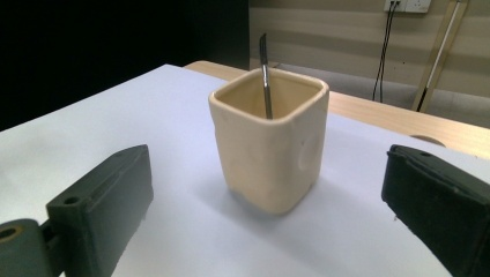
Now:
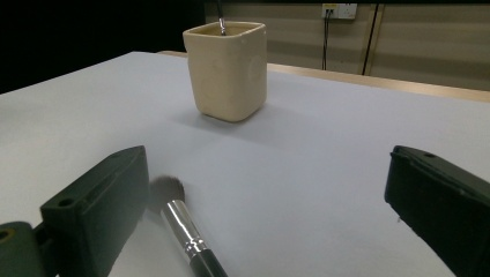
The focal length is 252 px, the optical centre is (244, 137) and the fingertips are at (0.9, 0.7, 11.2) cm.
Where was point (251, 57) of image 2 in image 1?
[304, 138]
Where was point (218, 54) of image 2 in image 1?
[257, 141]
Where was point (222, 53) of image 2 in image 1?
[262, 141]
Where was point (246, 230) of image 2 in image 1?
out of view
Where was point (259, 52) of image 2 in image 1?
[316, 128]
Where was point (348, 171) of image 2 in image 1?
out of view
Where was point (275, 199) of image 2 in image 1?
out of view
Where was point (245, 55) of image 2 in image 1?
[295, 141]
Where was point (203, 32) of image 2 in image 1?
[239, 96]
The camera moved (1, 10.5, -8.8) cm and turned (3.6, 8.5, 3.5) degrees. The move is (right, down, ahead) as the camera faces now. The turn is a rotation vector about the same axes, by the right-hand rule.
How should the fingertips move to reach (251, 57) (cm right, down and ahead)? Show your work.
Match in image 1: (304, 138)
Lens distortion: small
With the camera's turn undone = (304, 138) rotated by (-3.6, -8.5, -3.5) degrees = (266, 151)
Shift in y = 151 − 57 = 94 px
Pixels from centre = 151 − 137 = 14 px
Depth = (focal length × move down − pixels from centre × move ahead) / shift = (252 × 10.5 − 14 × (-8.8)) / 94 = (2646 − (-123.2)) / 94 = 2769.2 / 94 = 29.5 cm
Right of the camera = (x − centre x) × depth / focal length = (251 − 244) × 29.5 / 252 = 0.8 cm
Down from the camera = (y − centre y) × depth / focal length = (57 − 137) × 29.5 / 252 = -9.4 cm
From the fingertips = (right, down, depth) − fingertips = (0.8, -9.4, 29.5) − (0.9, 0.7, 11.2) = (-0.1, -10.1, 18.3) cm
If I closed now, would that point be between the fingertips? no
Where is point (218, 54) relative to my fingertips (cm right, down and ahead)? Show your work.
Match in image 1: (257, 141)
Lens distortion: small
With the camera's turn undone = (257, 141) rotated by (-3.6, -8.5, -3.5) degrees = (220, 157)
Shift in y = 157 − 54 = 103 px
Pixels from centre = 157 − 137 = 20 px
Depth = (focal length × move down − pixels from centre × move ahead) / shift = (252 × 10.5 − 20 × (-8.8)) / 103 = (2646 − (-176)) / 103 = 2822 / 103 = 27.4 cm
Right of the camera = (x − centre x) × depth / focal length = (218 − 244) × 27.4 / 252 = -2.8 cm
Down from the camera = (y − centre y) × depth / focal length = (54 − 137) × 27.4 / 252 = -9.0 cm
From the fingertips = (right, down, depth) − fingertips = (-2.8, -9.0, 27.4) − (0.9, 0.7, 11.2) = (-3.7, -9.7, 16.2) cm
If I closed now, would that point be between the fingertips? no
